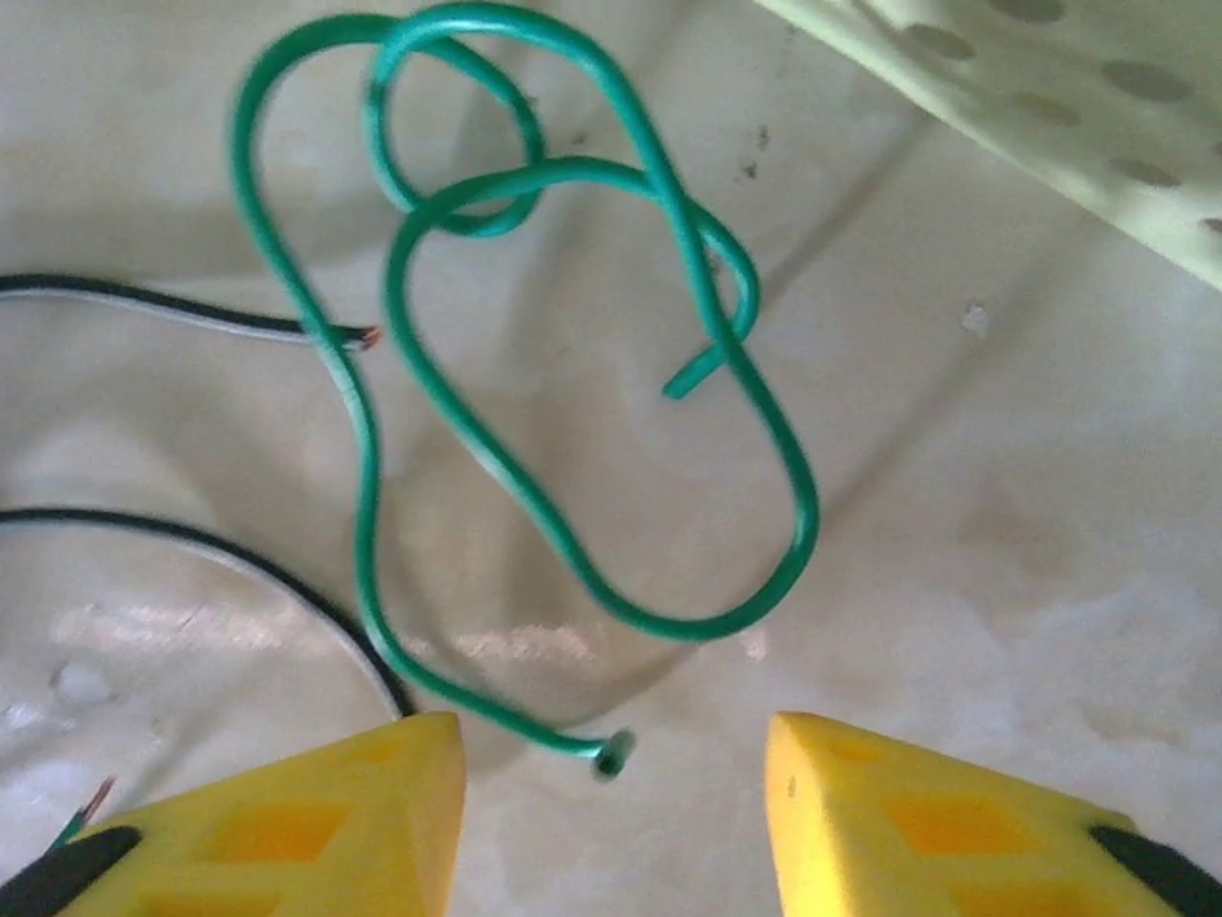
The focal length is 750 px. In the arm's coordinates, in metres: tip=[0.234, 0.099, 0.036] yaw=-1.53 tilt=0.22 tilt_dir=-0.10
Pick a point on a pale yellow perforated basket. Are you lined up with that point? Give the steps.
Pale yellow perforated basket: pixel (1096, 94)
Going straight down, the gripper lands at: (608, 644)
Offset right in the picture ≈ 0.049 m
Offset up in the picture ≈ 0.075 m
Picture right, in the arm's axes = (cos(yaw), sin(yaw)) = (cos(-1.53), sin(-1.53)) = (0.041, -0.999)
Picture up, in the arm's axes = (-sin(yaw), cos(yaw)) = (0.999, 0.041)
Move = offset right * picture right + offset up * picture up = 0.049 * (0.041, -0.999) + 0.075 * (0.999, 0.041) = (0.077, -0.046) m
New position = tip + move = (0.234, 0.099) + (0.077, -0.046) = (0.311, 0.053) m
Length of the move = sqrt(0.077^2 + (-0.046)^2) = 0.090 m
Lined up (within 0.02 m)? 0.090 >= 0.02, so no
